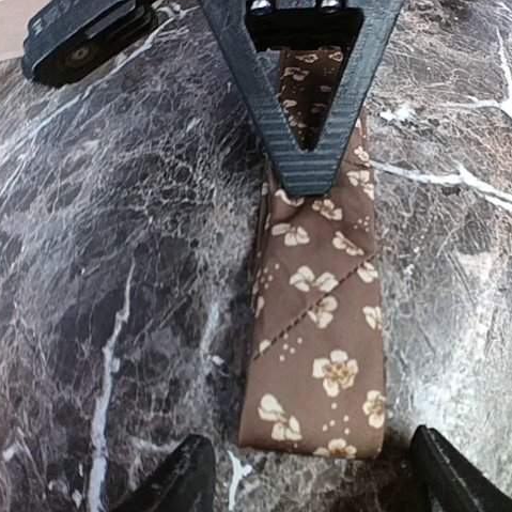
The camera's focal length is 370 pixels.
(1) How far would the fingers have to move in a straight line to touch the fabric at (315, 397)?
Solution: Distance is 2.0 centimeters.
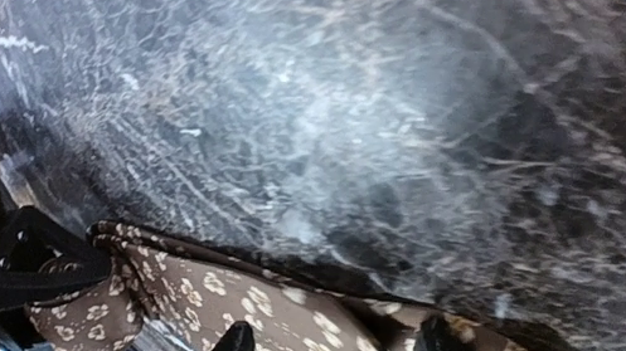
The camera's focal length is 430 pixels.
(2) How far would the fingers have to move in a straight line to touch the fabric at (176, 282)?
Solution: Distance is 9.3 centimeters.
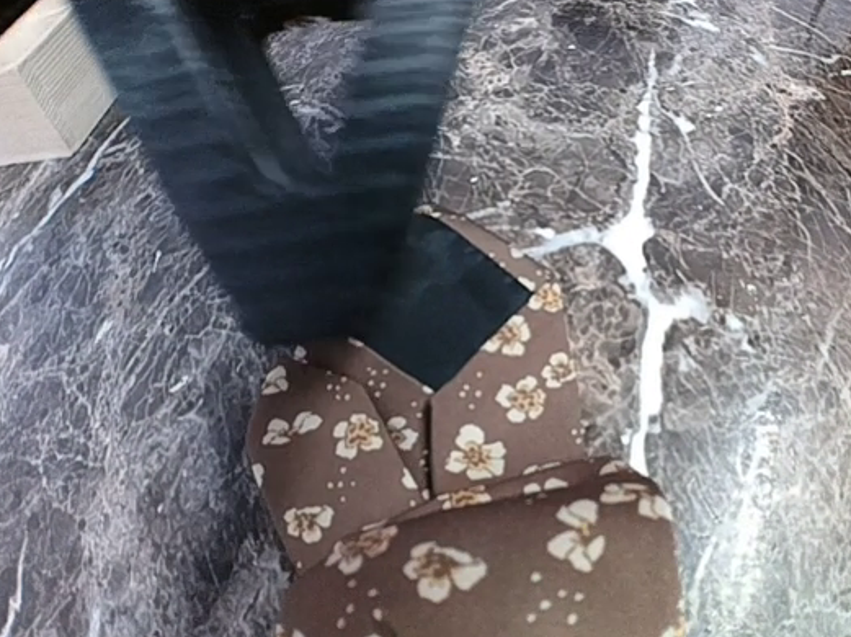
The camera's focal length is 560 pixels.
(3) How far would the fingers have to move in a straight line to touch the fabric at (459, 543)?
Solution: Distance is 3.8 centimeters.
